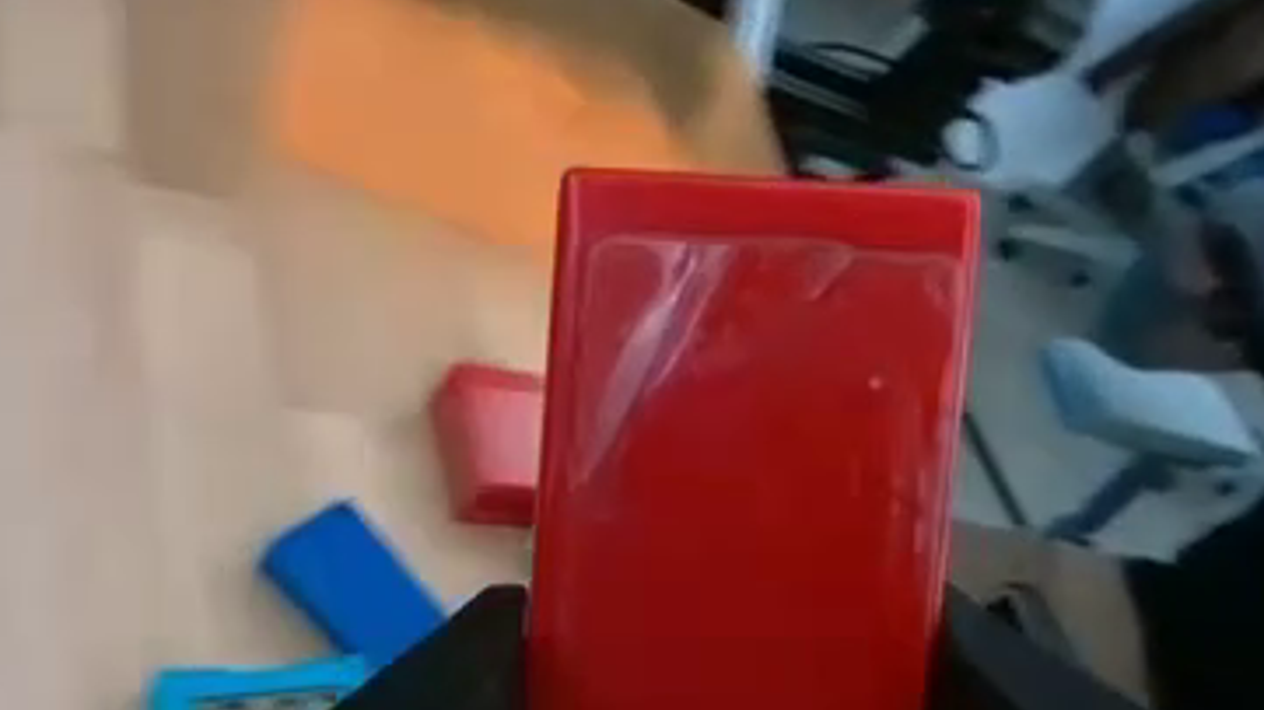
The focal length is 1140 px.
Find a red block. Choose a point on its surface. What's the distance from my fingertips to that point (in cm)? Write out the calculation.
Where the fingertips would meet: at (704, 636), depth ~ 11.0 cm
Red block: at (747, 540), depth ~ 9.4 cm
Ahead = object depth - fingertip depth = 9.4 - 11.0 = -1.6 cm
Right of the fingertips ~ 0.2 cm
Down from the fingertips ~ -1.1 cm
Distance = sqrt(ahead**2 + right**2 + down**2) = sqrt((-1.6)**2 + 0.2**2 + (-1.1)**2) = 2.0 cm
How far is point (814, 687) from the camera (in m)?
0.094
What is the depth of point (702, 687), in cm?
9.5
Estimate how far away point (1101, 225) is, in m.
3.518
